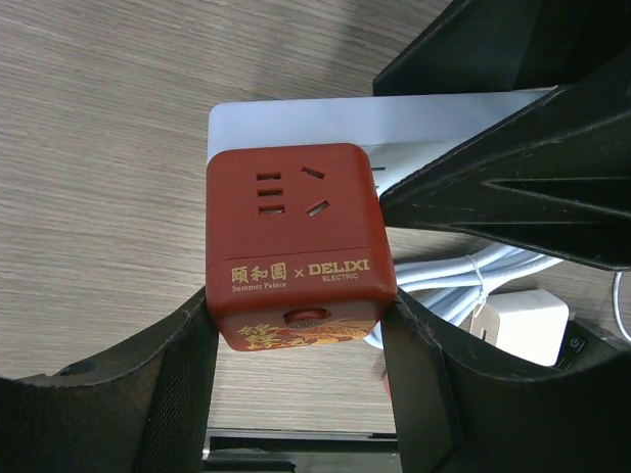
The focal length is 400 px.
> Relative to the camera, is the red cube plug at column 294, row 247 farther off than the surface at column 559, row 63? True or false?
False
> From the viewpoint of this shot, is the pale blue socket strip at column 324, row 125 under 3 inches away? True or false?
False
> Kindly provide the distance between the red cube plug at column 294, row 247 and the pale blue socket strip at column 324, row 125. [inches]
2.2 inches
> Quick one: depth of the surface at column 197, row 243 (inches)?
9.4 inches
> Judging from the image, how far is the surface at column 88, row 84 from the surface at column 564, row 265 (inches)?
13.2 inches
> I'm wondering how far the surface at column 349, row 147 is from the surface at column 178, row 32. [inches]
4.8 inches
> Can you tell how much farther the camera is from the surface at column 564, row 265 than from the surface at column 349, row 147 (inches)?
6.6 inches
